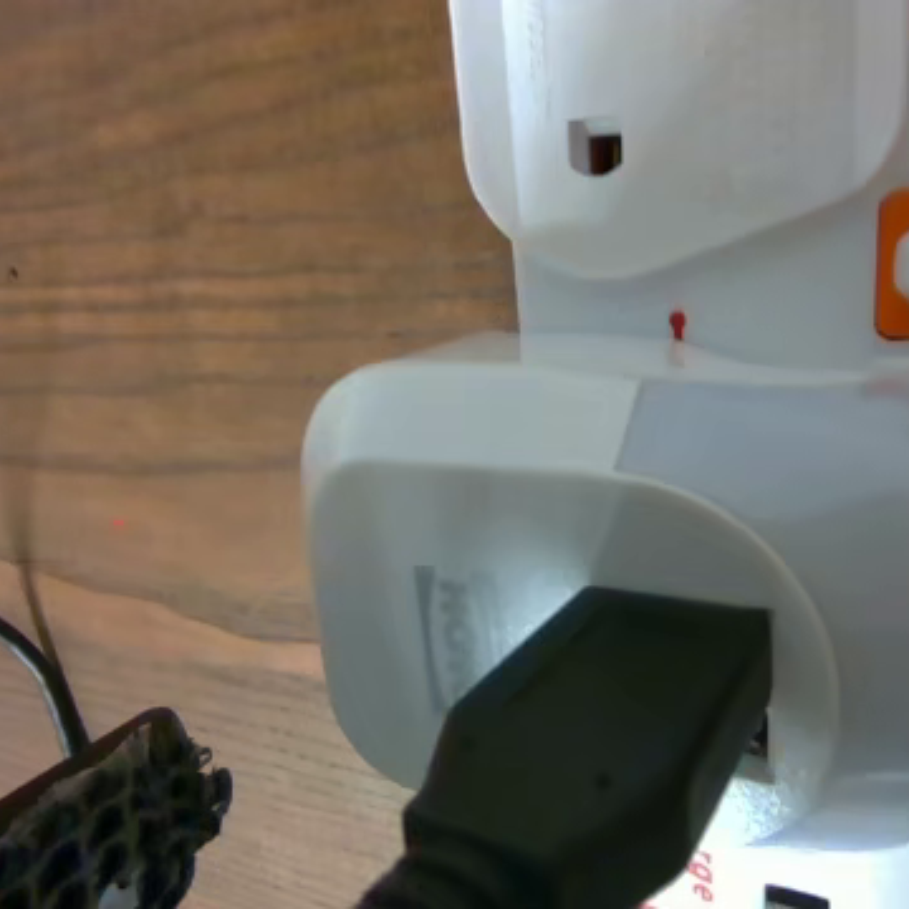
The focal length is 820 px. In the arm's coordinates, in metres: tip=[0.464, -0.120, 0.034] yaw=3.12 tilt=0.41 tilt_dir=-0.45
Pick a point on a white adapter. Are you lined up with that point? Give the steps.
White adapter: at (799, 180)
Spot straight below the gripper: (672, 602)
Gap right in the image ≈ 0.020 m
Gap up in the image ≈ 0.063 m
Image right, in the arm's axes = (cos(yaw), sin(yaw)) = (cos(3.12), sin(3.12)) = (-1.000, 0.022)
Image up, in the arm's axes = (-sin(yaw), cos(yaw)) = (-0.022, -1.000)
Move = gap right · image right + gap up · image up = 0.020 · (-1.000, 0.022) + 0.063 · (-0.022, -1.000) = (-0.021, -0.063) m
New position = tip + move = (0.464, -0.120) + (-0.021, -0.063) = (0.443, -0.183) m
Distance to move = √((-0.021)² + (-0.063)²) = 0.066 m
Lined up (within 0.02 m)? 0.066 ≥ 0.02, so no
